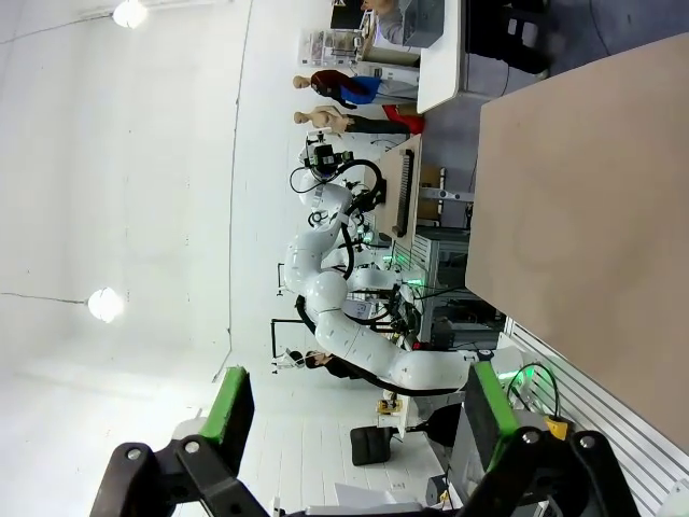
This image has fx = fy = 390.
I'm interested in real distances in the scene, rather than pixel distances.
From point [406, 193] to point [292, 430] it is 107 in.
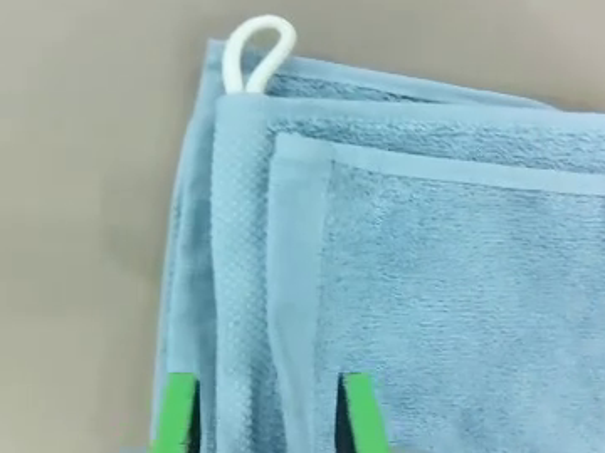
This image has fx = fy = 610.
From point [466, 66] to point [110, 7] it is 5 in.
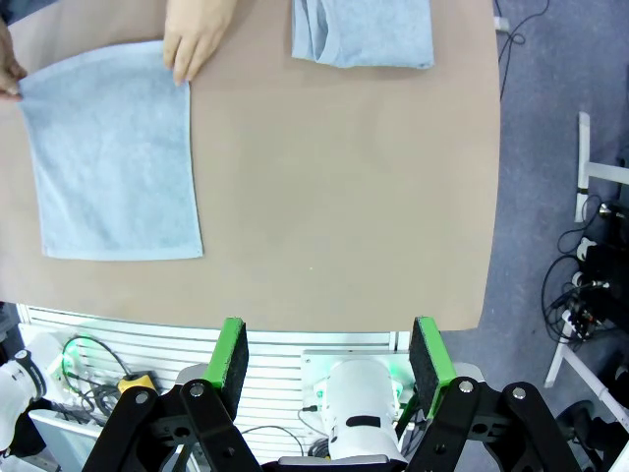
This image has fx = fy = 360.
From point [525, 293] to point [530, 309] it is 4 in.
